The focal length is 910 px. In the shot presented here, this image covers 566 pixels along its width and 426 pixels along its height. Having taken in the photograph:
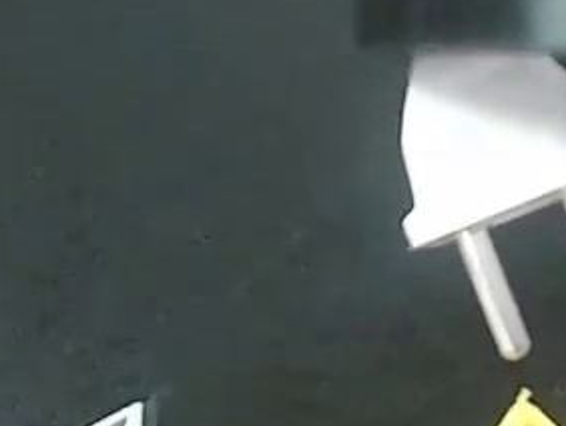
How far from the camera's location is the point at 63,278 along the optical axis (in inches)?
10.63

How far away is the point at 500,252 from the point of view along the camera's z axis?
314mm

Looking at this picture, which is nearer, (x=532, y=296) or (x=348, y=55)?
(x=532, y=296)

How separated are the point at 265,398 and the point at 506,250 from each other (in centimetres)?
10.7

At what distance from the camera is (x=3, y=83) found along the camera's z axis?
0.320m

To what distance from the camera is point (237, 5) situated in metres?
0.378

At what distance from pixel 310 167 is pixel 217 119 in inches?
1.50

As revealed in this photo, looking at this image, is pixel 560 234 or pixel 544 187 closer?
pixel 544 187

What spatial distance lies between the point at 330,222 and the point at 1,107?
120mm

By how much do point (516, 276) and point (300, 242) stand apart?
72 millimetres

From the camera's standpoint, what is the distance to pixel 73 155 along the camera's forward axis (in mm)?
304

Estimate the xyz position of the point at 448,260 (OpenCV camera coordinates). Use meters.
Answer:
(0.054, 0.016, 0.308)

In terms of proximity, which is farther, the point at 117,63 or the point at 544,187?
the point at 117,63

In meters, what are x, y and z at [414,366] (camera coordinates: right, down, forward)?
(0.039, 0.046, 0.275)

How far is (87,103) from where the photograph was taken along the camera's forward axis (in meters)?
0.322

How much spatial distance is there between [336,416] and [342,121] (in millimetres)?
124

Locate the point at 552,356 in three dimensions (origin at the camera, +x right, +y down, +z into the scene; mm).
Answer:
(83, 44, 289)

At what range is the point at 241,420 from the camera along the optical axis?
0.251 m

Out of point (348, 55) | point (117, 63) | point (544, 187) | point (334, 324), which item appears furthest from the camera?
point (348, 55)

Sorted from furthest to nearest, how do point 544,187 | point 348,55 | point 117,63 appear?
point 348,55, point 117,63, point 544,187

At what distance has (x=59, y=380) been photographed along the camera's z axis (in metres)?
0.247

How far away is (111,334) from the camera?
0.260 m

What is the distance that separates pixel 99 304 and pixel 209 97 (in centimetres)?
10.3
